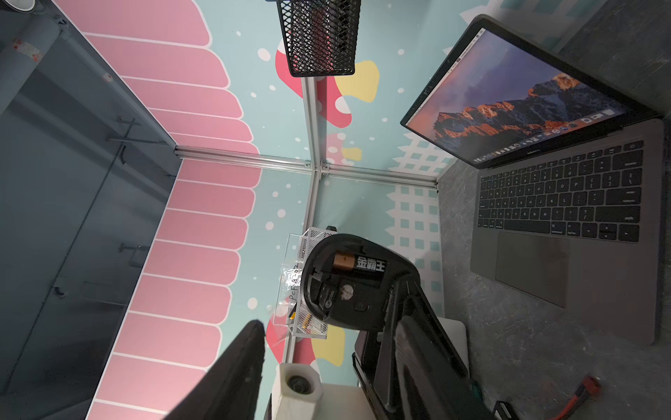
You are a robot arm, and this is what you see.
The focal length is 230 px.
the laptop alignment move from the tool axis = Right by 338 mm, up by 8 mm.
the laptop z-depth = 342 mm.
